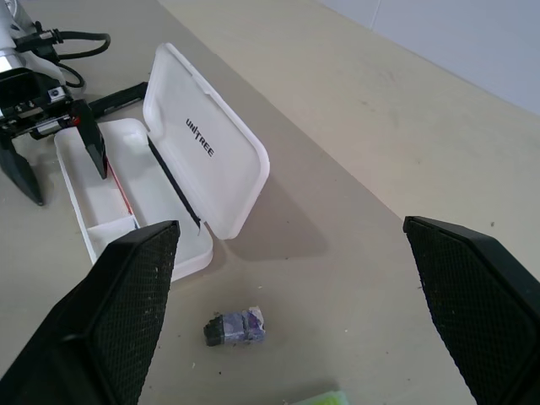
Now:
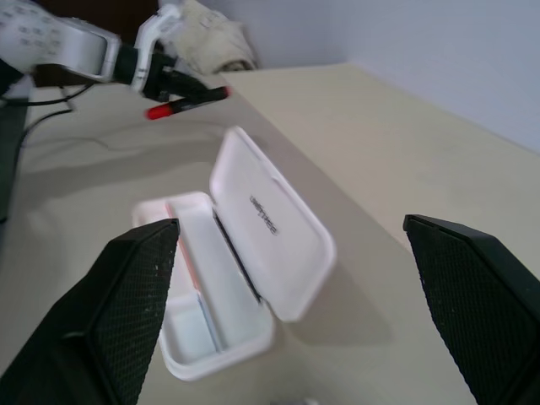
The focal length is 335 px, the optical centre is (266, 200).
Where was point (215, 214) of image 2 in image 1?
[150, 142]
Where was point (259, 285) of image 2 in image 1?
[196, 207]
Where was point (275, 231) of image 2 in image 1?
[212, 153]
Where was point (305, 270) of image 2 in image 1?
[241, 187]
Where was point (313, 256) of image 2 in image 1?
[249, 173]
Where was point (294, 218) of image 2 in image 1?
[230, 136]
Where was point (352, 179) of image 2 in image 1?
[292, 106]
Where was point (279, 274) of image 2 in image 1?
[217, 195]
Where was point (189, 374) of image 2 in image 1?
hidden
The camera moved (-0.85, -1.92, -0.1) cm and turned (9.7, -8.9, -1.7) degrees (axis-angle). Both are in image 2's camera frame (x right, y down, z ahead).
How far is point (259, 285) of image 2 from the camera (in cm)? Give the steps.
Match in image 1: (196, 207)
Lens distortion: small
Without the rotation = (196, 207) rotated by (-9.7, 8.9, 1.7) degrees = (247, 263)
Parallax in y = 263 - 285 = -22 px
Pixels from centre = 263 - 200 = 63 px
Depth = (focal length * move down - pixels from centre * move ahead) / parallax = (335 * (-1.92) - 63 * (-0.1)) / (-22) = (-643.2 - (-6.3)) / (-22) = -636.9 / (-22) = 28.9 cm
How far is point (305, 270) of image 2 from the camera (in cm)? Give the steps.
Match in image 1: (241, 187)
Lens distortion: small
Without the rotation = (241, 187) rotated by (-9.7, 8.9, 1.7) degrees = (293, 244)
Parallax in y = 244 - 270 = -26 px
Pixels from centre = 244 - 200 = 44 px
Depth = (focal length * move down - pixels from centre * move ahead) / parallax = (335 * (-1.92) - 44 * (-0.1)) / (-26) = (-643.2 - (-4.4)) / (-26) = -638.8 / (-26) = 24.6 cm
